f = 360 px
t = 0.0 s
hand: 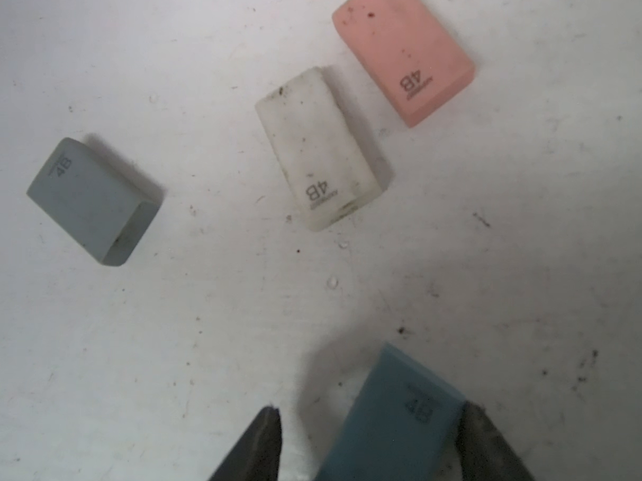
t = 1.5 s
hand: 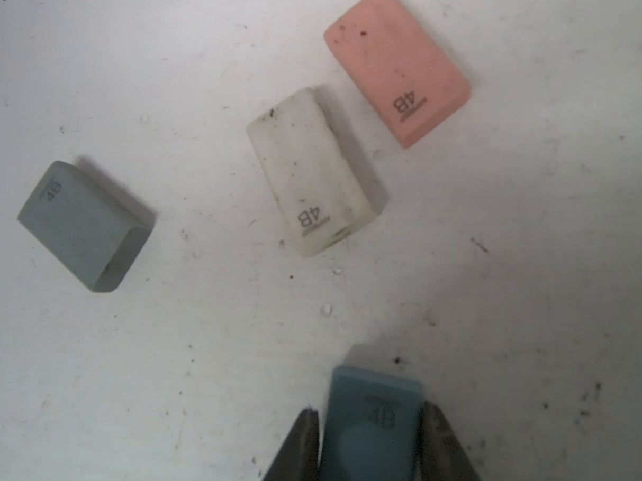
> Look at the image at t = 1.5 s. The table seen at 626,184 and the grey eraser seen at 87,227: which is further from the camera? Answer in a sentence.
The grey eraser is the more distant one.
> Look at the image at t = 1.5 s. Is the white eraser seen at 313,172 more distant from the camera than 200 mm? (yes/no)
no
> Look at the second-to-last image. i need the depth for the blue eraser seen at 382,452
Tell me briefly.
Close to 94 mm.
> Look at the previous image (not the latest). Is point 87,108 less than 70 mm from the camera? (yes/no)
no
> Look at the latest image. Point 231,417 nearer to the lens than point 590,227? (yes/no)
no
